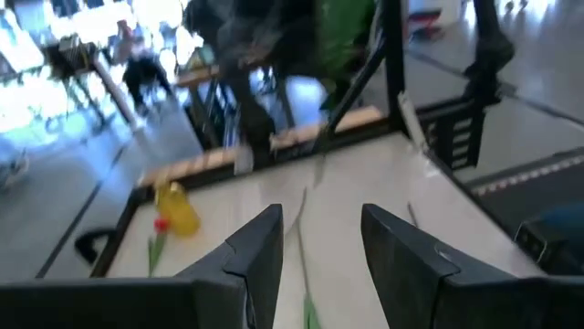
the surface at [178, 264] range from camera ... 58.6 cm
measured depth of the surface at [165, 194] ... 61.2 cm
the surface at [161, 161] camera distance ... 289.1 cm
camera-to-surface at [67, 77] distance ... 342.9 cm
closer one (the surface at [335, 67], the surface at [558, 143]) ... The surface at [335, 67]
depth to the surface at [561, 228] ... 40.3 cm
